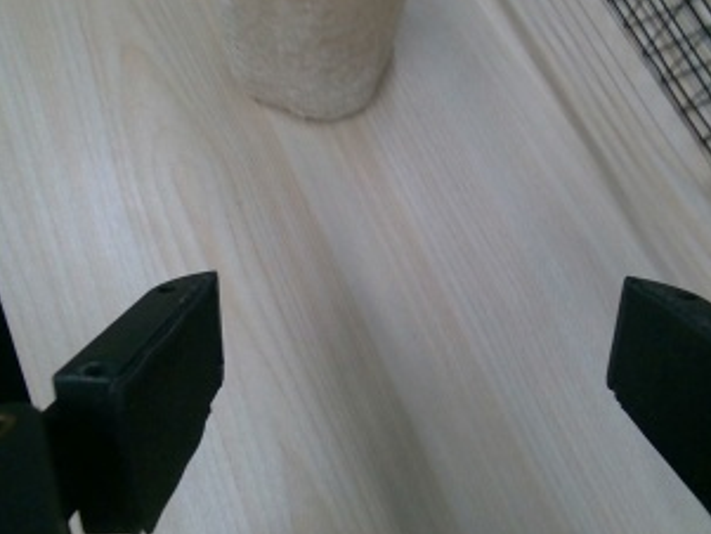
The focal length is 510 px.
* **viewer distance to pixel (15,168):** 18.2 cm.
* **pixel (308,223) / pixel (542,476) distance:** 11.2 cm.
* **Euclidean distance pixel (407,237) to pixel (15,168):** 14.1 cm.
